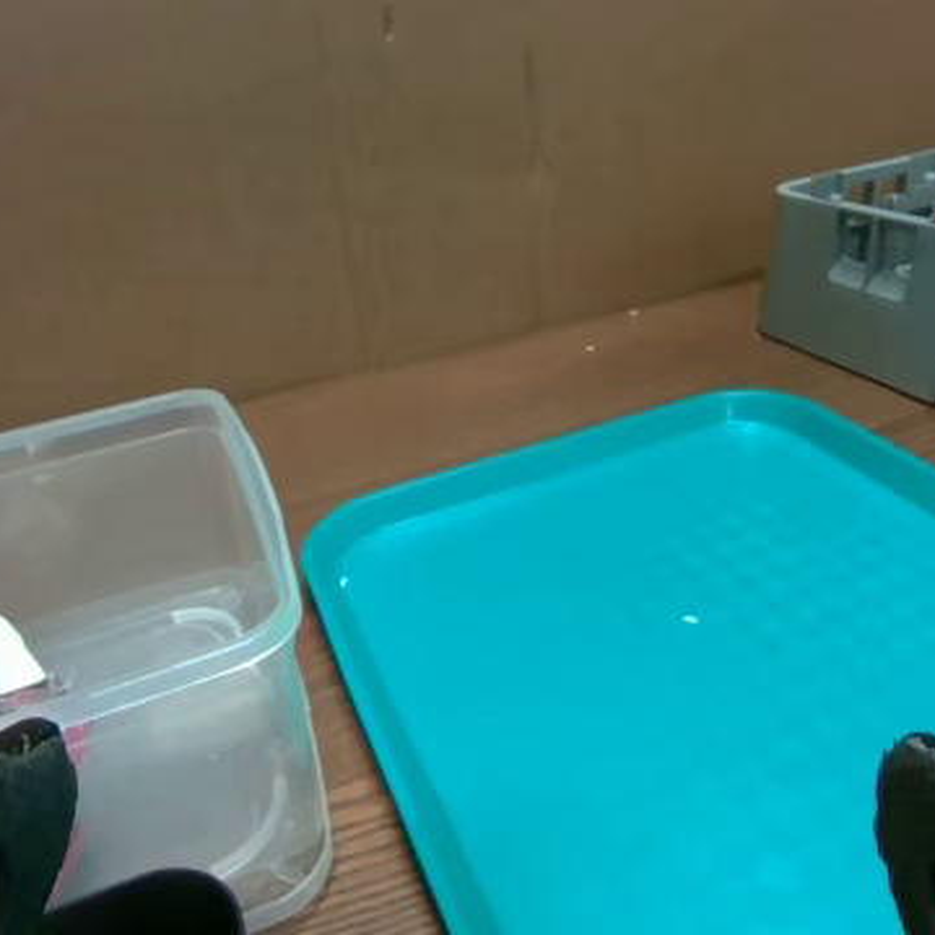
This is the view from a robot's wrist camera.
[request] How far is the teal plastic tray seen at (666, 609) displaced sideways from the gripper fingers?
A: 0.08 meters left
B: 0.08 meters right
[reply] B
[request] How far ahead of your fingertips is the teal plastic tray seen at (666, 609), counting only the way the gripper faces?
A: 0.38 meters
B: 0.23 meters
C: 0.14 meters
[reply] B
